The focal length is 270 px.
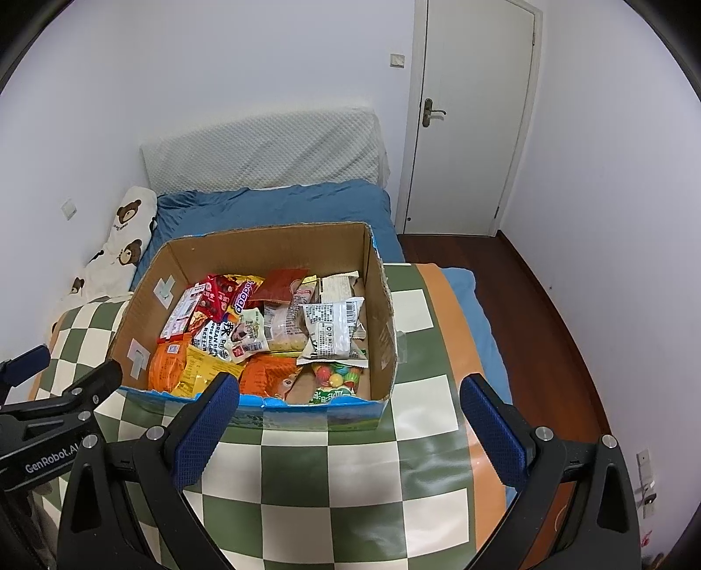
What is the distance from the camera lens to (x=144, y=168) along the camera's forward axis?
1243mm

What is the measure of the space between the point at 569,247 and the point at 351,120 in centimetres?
147.5

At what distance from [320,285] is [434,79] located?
5.007 ft

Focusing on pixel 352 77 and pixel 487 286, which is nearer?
pixel 352 77

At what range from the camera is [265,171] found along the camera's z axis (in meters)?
1.419

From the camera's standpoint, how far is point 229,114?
1181 millimetres

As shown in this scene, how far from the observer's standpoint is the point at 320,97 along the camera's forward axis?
1198 mm

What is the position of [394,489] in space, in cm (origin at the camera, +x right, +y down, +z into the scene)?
(4.8, 20.6, 23.4)

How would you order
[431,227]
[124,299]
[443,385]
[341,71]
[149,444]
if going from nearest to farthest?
[149,444] < [443,385] < [124,299] < [341,71] < [431,227]

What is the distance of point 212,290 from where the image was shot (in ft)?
1.085

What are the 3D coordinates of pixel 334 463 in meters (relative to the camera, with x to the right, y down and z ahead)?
(-0.016, 0.182, 0.258)

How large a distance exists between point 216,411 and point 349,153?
1.575 metres

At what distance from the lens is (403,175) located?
5.251 ft

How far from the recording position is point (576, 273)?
117.2 cm

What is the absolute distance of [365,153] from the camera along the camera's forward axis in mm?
1404

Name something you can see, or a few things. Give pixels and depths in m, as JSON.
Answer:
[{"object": "white door", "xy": [473, 123], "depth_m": 1.314}, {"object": "green-and-white checkered table", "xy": [351, 482], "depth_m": 0.242}, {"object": "blue sheet", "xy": [272, 206], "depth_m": 1.301}, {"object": "cardboard box", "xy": [381, 316], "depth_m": 0.291}, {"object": "white padded headboard", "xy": [263, 149], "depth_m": 1.334}, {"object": "grey-white packet", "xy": [333, 329], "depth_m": 0.310}]

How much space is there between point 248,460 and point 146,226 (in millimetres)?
1358

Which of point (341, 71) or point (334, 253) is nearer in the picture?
point (334, 253)
